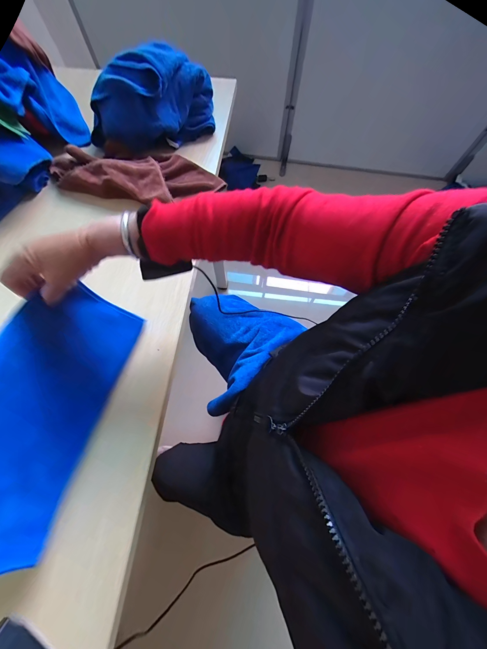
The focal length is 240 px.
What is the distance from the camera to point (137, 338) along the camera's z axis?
432mm

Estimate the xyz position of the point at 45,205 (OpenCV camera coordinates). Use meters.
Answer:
(-0.454, -0.271, 0.560)

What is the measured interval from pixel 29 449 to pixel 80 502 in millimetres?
99

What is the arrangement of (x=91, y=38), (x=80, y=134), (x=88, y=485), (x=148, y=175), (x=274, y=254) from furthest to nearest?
(x=91, y=38)
(x=80, y=134)
(x=148, y=175)
(x=88, y=485)
(x=274, y=254)

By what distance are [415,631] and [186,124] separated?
819 millimetres

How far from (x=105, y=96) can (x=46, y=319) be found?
53.4 centimetres

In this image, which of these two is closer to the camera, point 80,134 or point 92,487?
point 92,487

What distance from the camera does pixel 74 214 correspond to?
0.54 metres

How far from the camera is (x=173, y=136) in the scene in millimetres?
602

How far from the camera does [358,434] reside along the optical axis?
191 mm

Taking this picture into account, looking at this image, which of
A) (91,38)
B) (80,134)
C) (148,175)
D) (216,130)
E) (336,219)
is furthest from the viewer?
(91,38)

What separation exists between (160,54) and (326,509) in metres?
0.83

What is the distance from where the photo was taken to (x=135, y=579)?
1.621 feet

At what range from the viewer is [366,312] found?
19.7 cm

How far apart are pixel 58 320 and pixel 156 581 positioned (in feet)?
1.88

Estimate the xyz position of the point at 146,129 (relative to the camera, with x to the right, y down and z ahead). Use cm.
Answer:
(-21.9, -44.0, 55.3)

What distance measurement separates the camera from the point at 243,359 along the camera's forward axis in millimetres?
545

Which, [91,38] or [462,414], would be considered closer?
[462,414]

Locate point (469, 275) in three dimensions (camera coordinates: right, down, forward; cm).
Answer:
(11.2, -2.4, 12.1)

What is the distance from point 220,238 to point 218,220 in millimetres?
19

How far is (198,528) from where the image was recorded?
24.18 inches

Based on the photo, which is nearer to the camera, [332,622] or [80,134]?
[332,622]

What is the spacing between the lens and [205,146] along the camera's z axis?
0.64m
